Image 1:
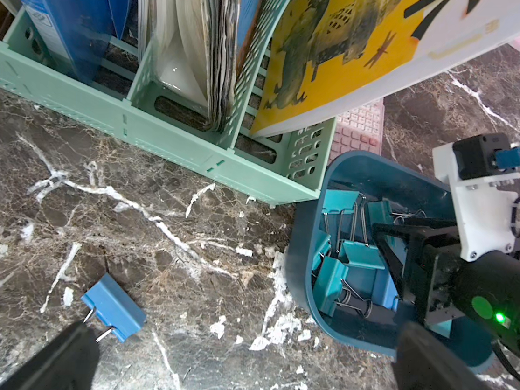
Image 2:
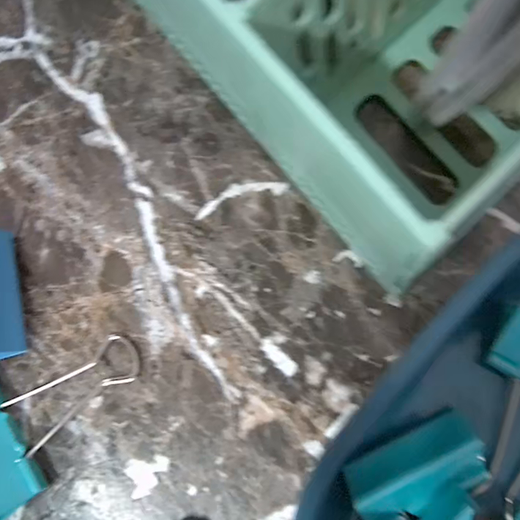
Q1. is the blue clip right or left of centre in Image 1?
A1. Left.

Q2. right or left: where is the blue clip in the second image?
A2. Right.

